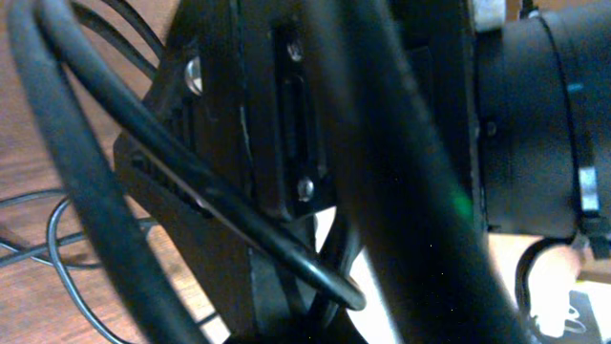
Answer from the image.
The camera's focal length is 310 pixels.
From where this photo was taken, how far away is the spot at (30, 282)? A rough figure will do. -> 6 inches
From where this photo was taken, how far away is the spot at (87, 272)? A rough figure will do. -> 7 inches
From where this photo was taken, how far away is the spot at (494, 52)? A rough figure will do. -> 3 inches
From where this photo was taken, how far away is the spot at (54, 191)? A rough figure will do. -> 7 inches
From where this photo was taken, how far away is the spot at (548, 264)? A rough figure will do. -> 22 inches
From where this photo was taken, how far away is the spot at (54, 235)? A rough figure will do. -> 7 inches
